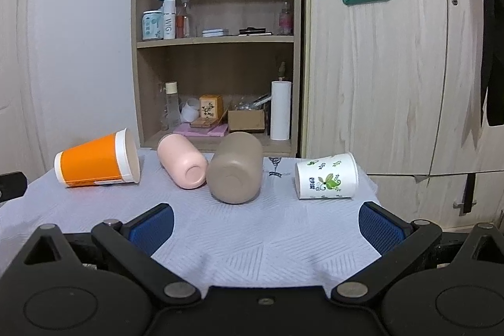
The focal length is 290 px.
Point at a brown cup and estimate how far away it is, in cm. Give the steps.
Pixel: (234, 168)
Opposite edges: (207, 167), (262, 168)
Span in pixels = √((262 - 207)² + (168 - 167)²) = 55 px
Real span ≈ 7.4 cm
Depth = focal length · real span / span in pixels = 290 · 7.4 / 55 = 39.0 cm
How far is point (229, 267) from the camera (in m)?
0.28
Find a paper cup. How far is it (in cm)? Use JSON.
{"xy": [108, 159], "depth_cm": 39.9}
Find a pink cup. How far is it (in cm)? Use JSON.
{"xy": [182, 161], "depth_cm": 42.1}
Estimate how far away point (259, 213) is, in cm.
38.5
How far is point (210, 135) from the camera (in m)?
0.93
